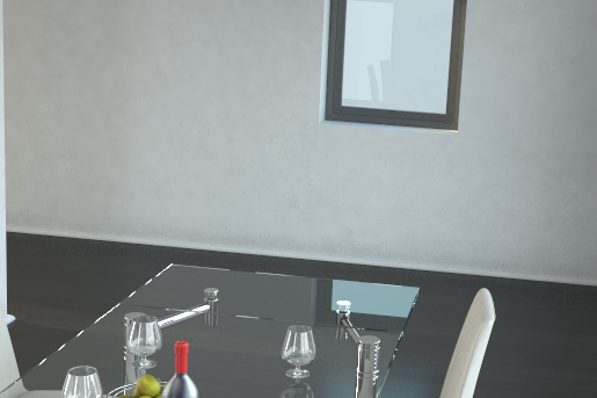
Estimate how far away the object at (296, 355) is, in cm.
285.6
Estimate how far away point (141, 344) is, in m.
2.80
